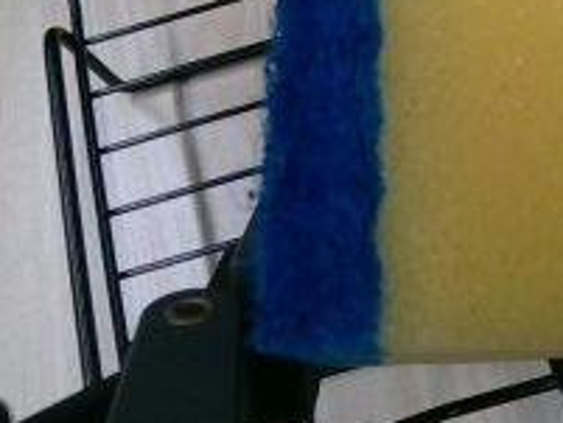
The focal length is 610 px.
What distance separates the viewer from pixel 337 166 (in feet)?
0.21

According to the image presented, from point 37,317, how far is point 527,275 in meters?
0.18

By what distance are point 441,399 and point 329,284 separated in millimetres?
127

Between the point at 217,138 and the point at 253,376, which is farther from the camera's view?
the point at 217,138

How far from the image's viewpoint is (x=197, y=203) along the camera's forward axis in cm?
20.2

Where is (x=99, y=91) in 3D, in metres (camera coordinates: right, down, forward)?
(-0.061, -0.041, 0.215)

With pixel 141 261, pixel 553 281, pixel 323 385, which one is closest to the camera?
pixel 553 281

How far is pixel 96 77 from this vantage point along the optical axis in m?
0.22

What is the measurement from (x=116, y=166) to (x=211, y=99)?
0.04m

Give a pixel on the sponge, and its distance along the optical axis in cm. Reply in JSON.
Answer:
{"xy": [516, 93], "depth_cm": 6.2}

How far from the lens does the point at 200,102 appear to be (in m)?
0.21

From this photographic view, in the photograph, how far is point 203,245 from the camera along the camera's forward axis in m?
0.20

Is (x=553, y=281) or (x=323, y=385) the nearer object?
(x=553, y=281)

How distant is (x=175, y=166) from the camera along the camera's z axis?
0.21 meters

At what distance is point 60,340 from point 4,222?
0.148 feet

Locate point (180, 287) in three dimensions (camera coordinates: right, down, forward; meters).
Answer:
(-0.030, 0.023, 0.197)

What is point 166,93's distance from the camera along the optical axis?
0.21 m

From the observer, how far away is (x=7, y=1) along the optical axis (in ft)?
0.78
